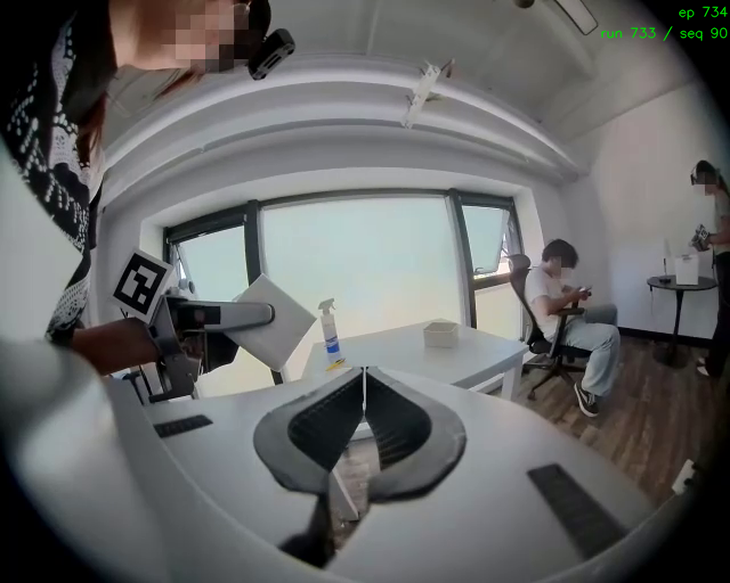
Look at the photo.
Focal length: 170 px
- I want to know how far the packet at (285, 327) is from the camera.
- It's roughly 20.8 cm from the lens.
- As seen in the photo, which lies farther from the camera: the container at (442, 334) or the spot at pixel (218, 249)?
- My answer is the spot at pixel (218, 249).
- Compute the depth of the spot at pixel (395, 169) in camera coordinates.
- The depth is 102.4 cm.
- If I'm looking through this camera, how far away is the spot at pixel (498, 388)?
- That's 117.6 cm.
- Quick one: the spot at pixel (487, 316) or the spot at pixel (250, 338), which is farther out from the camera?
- the spot at pixel (487, 316)
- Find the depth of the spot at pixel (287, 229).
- It's 121.9 cm away.
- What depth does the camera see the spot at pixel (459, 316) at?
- I'd say 144.8 cm.
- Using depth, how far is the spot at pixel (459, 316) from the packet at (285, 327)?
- Roughly 156.6 cm in a straight line.
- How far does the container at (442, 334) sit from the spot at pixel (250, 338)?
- That's roughly 64.0 cm.
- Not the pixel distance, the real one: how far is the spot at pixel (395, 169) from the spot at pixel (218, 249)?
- roughly 144.7 cm
